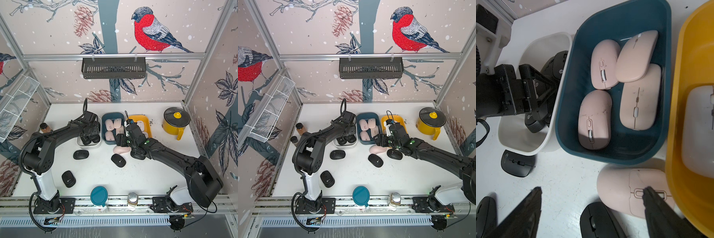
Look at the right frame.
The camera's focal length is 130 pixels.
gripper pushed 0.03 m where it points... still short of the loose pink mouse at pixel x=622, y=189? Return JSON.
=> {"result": true}
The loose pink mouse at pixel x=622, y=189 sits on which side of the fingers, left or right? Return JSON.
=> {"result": "right"}
